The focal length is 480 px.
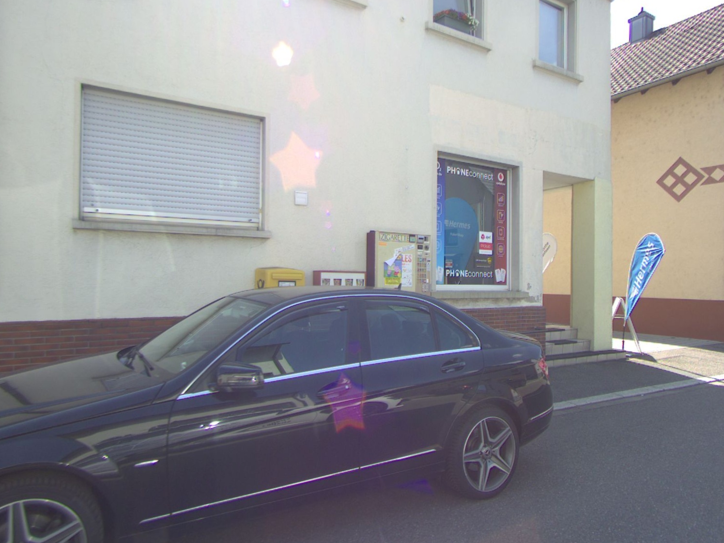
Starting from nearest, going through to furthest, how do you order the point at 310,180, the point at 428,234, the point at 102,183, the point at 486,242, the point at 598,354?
the point at 102,183
the point at 310,180
the point at 428,234
the point at 486,242
the point at 598,354

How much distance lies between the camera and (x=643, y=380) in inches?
288

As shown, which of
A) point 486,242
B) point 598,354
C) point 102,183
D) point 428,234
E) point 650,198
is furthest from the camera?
point 650,198

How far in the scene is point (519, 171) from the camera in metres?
8.22

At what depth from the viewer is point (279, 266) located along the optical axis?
18.0 ft

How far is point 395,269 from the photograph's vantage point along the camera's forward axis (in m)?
6.46

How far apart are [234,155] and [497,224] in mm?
4666

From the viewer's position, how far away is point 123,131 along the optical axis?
503 cm

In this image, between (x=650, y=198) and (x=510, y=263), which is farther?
(x=650, y=198)

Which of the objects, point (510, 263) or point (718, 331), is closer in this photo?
point (510, 263)

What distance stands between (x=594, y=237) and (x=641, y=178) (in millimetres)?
5507

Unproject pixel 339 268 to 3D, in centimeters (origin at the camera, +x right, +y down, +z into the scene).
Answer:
(-29, -4, 611)

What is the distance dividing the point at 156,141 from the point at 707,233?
12.8 m

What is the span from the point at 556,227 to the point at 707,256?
4211 millimetres

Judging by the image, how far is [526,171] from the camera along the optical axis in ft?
27.2

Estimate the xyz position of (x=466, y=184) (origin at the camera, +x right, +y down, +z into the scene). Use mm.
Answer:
(2617, -2121, 12198)

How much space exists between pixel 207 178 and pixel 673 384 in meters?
7.12

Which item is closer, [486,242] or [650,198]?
[486,242]

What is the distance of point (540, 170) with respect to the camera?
28.7 feet

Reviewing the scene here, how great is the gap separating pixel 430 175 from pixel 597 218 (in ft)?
13.8

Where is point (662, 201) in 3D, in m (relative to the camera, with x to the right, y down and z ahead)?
(7.92, -1.78, 13.00)

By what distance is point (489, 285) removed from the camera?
8.08 metres

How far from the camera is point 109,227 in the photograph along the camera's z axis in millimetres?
4829
